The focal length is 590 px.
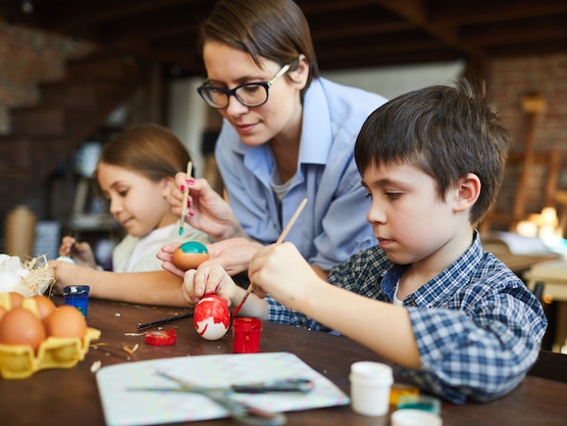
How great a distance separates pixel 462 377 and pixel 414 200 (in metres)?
0.41

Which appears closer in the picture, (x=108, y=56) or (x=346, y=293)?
(x=346, y=293)

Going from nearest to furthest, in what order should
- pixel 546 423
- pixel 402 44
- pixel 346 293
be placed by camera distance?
pixel 546 423 → pixel 346 293 → pixel 402 44

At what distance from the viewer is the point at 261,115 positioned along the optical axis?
1614mm

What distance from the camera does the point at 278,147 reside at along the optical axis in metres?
1.87

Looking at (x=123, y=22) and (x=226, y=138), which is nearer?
(x=226, y=138)

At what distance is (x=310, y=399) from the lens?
2.38 ft

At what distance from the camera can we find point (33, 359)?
779 millimetres

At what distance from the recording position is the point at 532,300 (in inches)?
38.7

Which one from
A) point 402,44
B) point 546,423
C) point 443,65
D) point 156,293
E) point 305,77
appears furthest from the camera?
point 443,65

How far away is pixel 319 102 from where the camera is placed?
1747mm

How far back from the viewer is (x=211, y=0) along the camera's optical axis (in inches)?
211

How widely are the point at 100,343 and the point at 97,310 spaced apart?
0.99ft

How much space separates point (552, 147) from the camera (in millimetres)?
6370

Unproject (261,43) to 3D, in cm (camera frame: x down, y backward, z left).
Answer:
(-44, -153, 6)

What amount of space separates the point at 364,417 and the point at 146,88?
673 centimetres

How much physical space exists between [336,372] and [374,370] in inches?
6.1

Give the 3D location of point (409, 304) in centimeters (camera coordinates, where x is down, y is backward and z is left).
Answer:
(18, -118, -25)

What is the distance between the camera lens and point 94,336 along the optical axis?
0.88m

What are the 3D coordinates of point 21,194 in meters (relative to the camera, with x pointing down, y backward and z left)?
(-0.18, -5.67, 2.53)

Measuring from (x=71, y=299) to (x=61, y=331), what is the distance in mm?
362

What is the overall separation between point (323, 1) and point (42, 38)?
11.8ft

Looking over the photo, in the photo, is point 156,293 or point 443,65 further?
point 443,65
